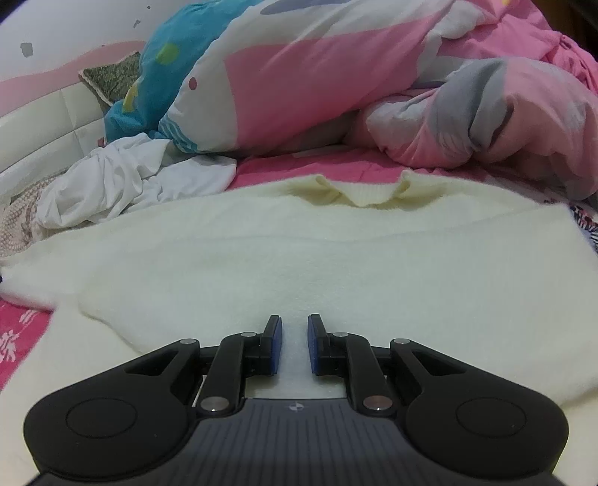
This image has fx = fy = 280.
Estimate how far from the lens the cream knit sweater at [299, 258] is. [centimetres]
Roughly 20.1 cm.
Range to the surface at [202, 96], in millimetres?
Depth: 352 mm.
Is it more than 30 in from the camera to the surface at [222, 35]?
No.
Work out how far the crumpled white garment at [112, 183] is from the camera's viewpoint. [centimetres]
Looks like 35.8 cm.
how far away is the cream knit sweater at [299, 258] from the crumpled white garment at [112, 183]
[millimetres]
approx 348 mm
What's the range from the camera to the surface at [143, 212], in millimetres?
Roughly 320 mm.
